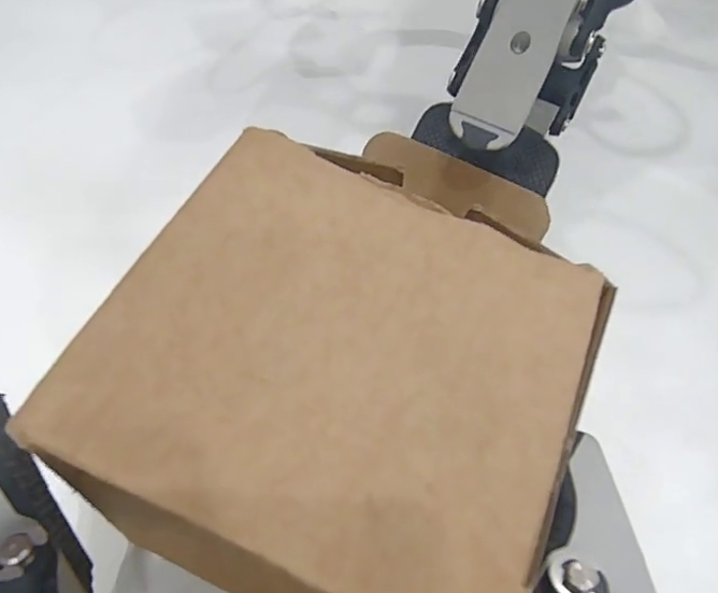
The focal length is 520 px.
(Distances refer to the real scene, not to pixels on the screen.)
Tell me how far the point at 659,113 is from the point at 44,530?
13.39 inches

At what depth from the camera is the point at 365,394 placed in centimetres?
8.1

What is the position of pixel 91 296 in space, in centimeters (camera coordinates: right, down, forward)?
(-9.4, -0.1, 17.7)

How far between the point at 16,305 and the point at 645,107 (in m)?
0.32

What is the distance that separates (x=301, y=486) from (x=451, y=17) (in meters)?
0.32

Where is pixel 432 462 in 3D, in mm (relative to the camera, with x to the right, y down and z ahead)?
(11, 25, 76)

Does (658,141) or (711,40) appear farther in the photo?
(711,40)

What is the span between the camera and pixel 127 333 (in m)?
0.09

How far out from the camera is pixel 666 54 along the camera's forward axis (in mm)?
347

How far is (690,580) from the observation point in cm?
15.0

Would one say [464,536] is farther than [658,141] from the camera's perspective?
No

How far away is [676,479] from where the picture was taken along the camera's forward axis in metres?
0.17

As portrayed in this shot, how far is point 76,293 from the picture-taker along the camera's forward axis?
0.580 ft

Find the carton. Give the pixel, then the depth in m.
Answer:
(339, 394), 0.080 m

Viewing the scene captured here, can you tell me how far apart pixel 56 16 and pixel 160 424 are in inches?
11.31

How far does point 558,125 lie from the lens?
0.692ft

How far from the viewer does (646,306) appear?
21.8 centimetres

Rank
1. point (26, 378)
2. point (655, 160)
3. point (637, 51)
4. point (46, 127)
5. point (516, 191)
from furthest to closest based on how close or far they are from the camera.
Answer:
point (637, 51), point (655, 160), point (46, 127), point (516, 191), point (26, 378)
